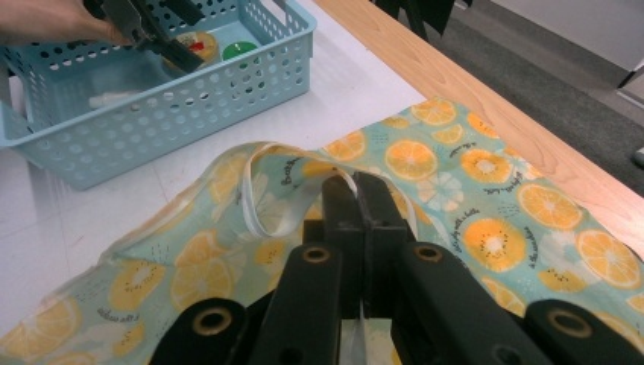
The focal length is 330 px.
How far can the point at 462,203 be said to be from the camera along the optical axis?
0.976ft

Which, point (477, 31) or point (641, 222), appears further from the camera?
point (477, 31)

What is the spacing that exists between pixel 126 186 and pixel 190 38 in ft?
0.686

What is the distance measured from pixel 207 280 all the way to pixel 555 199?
0.999ft

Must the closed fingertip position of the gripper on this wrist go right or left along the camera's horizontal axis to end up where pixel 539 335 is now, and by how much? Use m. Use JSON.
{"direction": "right", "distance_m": 0.028}

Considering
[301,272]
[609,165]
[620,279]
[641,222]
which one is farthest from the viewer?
[609,165]

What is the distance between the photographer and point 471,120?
0.351m

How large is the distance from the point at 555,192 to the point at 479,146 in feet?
0.254

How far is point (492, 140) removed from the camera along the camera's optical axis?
0.336 meters

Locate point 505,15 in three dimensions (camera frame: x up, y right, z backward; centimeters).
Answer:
(77.9, 86.2, -153.7)

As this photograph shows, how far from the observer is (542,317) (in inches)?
2.24

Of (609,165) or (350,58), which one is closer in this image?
(350,58)

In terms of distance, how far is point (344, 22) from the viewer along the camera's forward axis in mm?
510

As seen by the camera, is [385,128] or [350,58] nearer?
[385,128]

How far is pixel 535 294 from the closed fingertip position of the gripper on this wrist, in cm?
22.5

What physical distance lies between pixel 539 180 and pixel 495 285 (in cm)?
11.6

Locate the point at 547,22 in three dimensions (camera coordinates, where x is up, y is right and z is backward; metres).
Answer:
(0.686, 0.971, -1.404)

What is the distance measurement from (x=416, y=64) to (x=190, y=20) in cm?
30.4

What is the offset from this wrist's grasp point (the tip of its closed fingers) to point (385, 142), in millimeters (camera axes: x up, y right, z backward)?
(47, 56, -226)

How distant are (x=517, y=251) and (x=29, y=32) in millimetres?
480

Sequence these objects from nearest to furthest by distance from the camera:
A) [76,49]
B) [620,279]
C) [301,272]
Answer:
1. [301,272]
2. [620,279]
3. [76,49]

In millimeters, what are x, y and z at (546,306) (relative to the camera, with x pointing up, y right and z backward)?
(-22, 41, -59)

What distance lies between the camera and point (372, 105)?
0.379 metres

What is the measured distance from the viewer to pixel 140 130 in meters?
0.303

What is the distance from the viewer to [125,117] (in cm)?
28.6

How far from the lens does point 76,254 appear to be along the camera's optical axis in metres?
0.286

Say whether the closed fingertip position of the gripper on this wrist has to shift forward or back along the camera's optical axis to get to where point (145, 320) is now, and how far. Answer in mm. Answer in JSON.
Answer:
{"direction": "forward", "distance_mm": 124}
